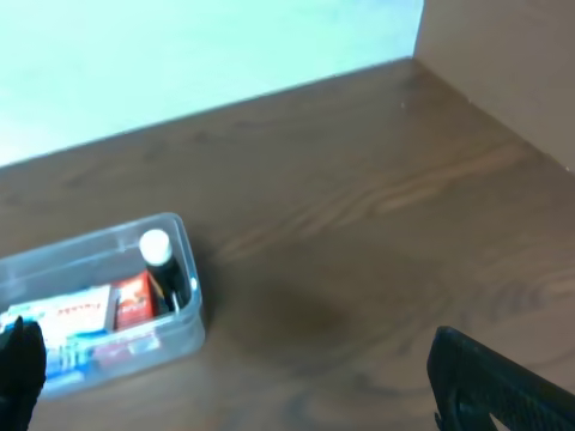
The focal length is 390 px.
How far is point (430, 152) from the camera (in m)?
0.59
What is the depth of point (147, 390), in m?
0.40
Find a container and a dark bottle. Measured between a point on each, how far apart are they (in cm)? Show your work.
Container: pixel (97, 258), depth ≈ 43.7 cm
Dark bottle: pixel (156, 247), depth ≈ 37.6 cm
Difference across the image ≈ 8.1 cm
Depth difference = 43.7 − 37.6 = 6.1 cm
Straight-line distance = √(difference across the image² + depth difference²) = √(8.1² + 6.1²) = 10.1 cm
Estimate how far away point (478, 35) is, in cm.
60.7
